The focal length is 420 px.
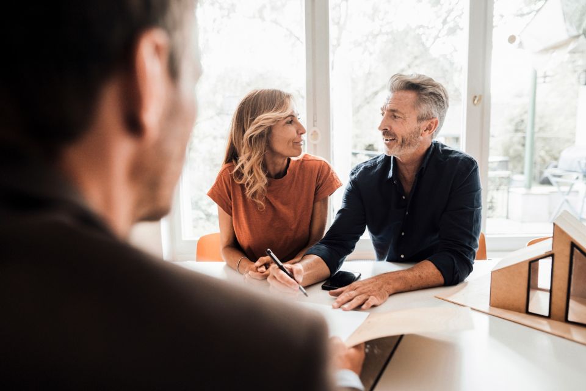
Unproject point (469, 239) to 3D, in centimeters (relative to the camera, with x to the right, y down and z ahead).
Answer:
(63, 16, 152)

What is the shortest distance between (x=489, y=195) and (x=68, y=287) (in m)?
3.01

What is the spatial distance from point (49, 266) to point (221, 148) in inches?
106

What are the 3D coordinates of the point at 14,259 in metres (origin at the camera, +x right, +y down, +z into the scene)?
(-0.13, 0.03, 0.20)

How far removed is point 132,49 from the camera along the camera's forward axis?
237 mm

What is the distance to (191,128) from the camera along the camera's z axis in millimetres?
299

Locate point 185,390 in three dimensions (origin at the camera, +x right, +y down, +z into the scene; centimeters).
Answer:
(-5, 10, 22)

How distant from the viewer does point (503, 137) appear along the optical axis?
2781 mm

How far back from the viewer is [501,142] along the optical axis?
279 cm

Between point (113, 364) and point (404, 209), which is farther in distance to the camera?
point (404, 209)

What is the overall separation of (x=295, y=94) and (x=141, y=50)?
8.44 feet

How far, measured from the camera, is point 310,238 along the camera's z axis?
1886 mm

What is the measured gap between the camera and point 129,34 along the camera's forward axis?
0.23m

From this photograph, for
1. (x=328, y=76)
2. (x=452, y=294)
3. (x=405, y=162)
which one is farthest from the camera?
(x=328, y=76)

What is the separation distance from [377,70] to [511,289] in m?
1.90

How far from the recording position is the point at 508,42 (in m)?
2.65

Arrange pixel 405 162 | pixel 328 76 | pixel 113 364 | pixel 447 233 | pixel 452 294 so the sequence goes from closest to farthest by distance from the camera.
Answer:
pixel 113 364 → pixel 452 294 → pixel 447 233 → pixel 405 162 → pixel 328 76

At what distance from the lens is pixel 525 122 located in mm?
2777

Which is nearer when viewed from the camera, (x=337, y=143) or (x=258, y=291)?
(x=258, y=291)

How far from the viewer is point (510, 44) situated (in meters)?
2.66

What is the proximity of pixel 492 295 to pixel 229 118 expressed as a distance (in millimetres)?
2067

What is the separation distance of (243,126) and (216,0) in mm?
1234

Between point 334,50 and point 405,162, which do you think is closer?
point 405,162
